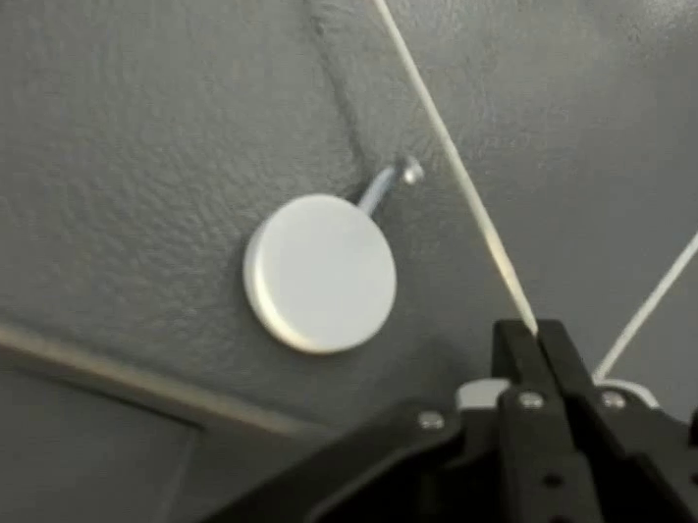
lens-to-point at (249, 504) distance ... 99 millimeters
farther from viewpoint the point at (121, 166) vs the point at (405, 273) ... the point at (405, 273)
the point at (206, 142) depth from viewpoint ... 152 millimeters
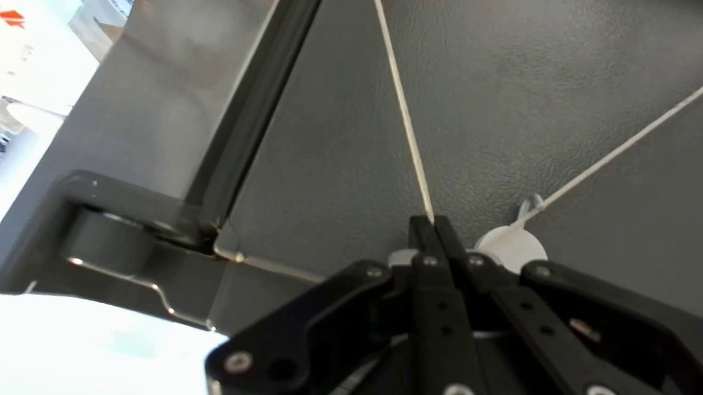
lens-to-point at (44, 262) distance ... 168 millimeters
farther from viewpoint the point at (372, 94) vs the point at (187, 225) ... the point at (372, 94)
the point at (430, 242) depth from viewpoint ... 141 millimeters
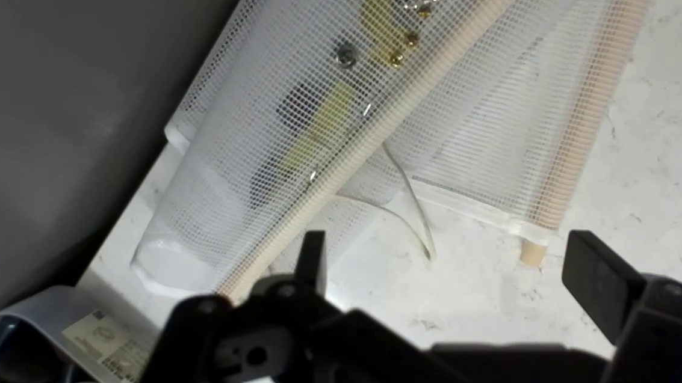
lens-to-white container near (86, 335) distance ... 294 millimeters
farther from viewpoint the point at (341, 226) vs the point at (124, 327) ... the point at (124, 327)
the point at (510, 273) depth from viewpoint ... 257 millimeters
